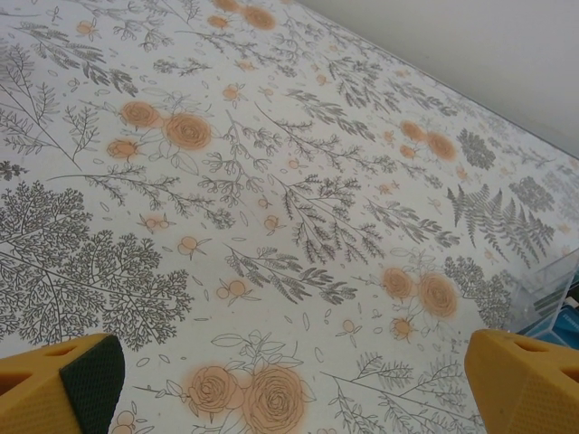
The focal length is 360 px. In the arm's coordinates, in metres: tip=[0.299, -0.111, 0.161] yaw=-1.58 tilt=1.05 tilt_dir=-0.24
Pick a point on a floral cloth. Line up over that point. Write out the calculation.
Floral cloth: at (246, 194)
Spot straight below the gripper: (201, 400)
Gap right in the picture ~ 0.019 m
Gap up in the picture ~ 0.153 m
Picture right, in the arm's axes = (cos(yaw), sin(yaw)) = (cos(-1.58), sin(-1.58)) = (-0.009, -1.000)
Picture up, in the arm's axes = (-sin(yaw), cos(yaw)) = (1.000, -0.009)
Move = gap right * picture right + gap up * picture up = 0.019 * (-0.009, -1.000) + 0.153 * (1.000, -0.009) = (0.153, -0.020) m
New position = tip + move = (0.299, -0.111) + (0.153, -0.020) = (0.452, -0.131) m
Distance to move = sqrt(0.153**2 + (-0.020)**2) = 0.154 m
Already lined up (within 0.02 m)? 0.154 >= 0.02, so no
